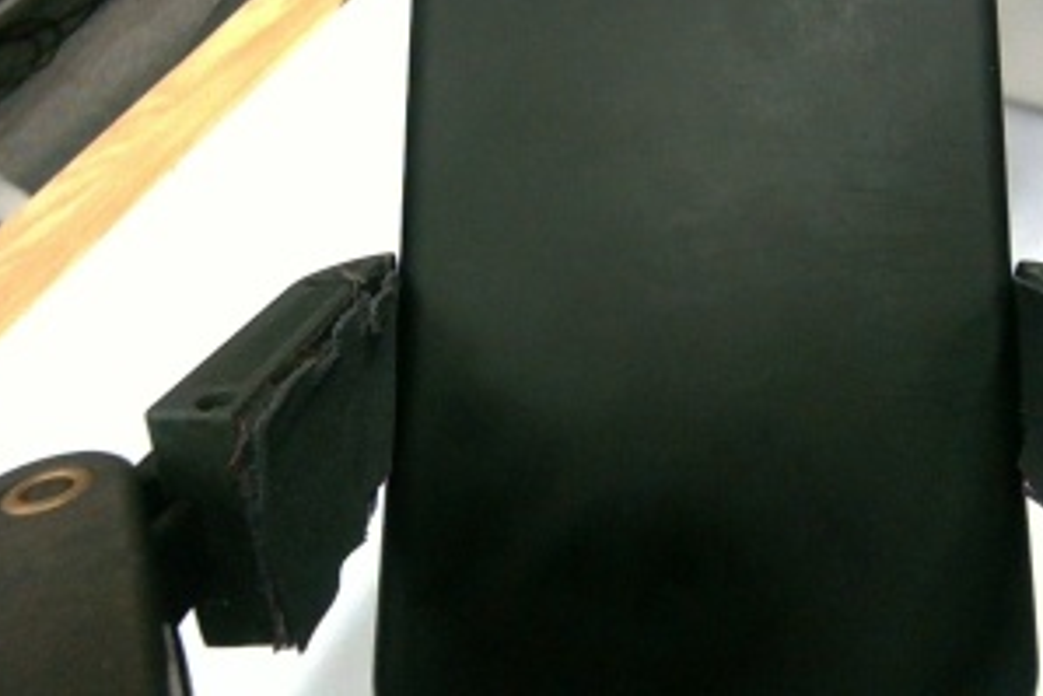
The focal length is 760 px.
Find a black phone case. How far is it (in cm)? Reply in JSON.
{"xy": [705, 494], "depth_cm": 8.3}
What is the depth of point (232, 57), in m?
0.421
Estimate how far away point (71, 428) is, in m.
0.278
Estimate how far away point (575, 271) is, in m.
0.087
